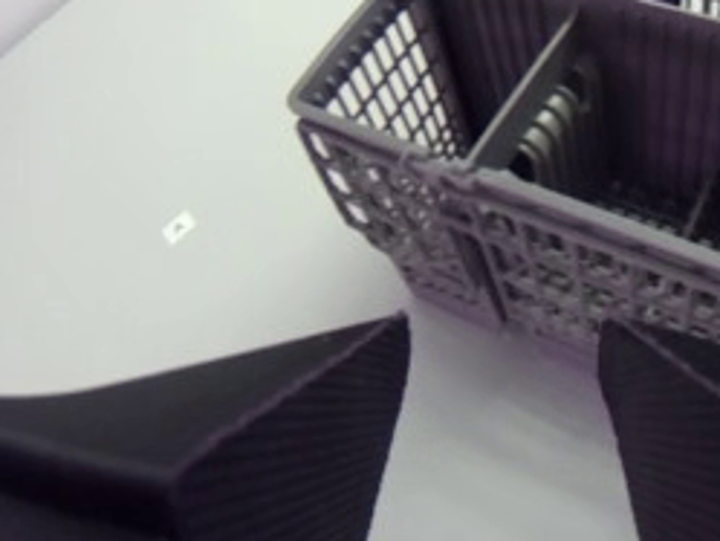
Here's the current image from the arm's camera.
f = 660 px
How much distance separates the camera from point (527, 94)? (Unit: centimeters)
17.8
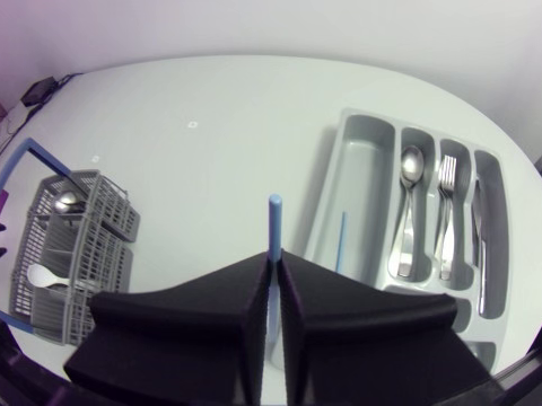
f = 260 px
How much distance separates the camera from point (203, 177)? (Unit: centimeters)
39.3
